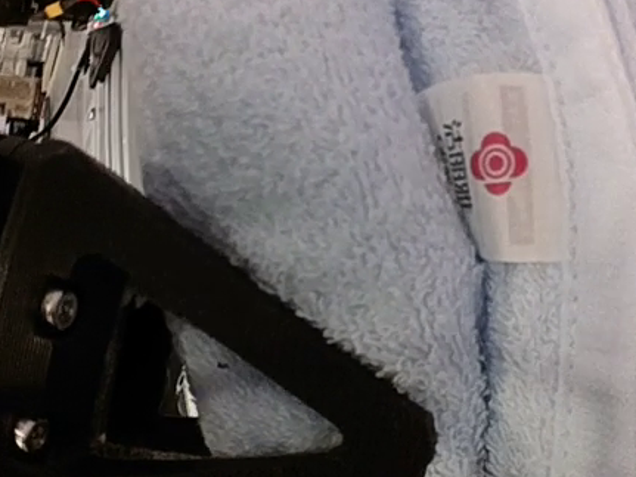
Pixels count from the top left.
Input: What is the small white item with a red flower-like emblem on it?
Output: A fabric label
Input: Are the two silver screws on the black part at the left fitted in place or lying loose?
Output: They are fitted in place in the black part.
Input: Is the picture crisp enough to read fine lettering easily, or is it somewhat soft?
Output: The picture is somewhat soft, so fine lettering is hard to read.
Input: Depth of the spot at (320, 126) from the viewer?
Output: 70 millimeters.
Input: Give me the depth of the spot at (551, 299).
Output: 72 millimeters.
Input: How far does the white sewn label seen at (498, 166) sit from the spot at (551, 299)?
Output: 23 millimeters.
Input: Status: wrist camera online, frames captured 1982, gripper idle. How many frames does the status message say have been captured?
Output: 1982 frames
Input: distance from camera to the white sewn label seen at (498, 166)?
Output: 76 millimeters.
